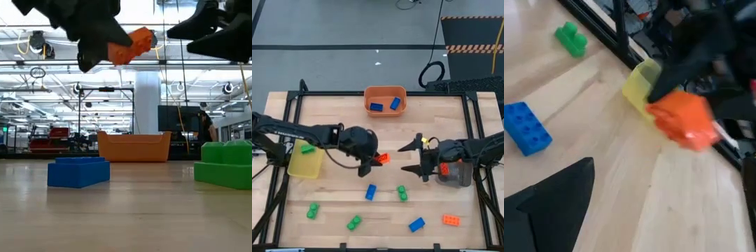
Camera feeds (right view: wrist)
From the end effector fingertips to the orange block at pixel [685, 120] it is 1.7 inches.
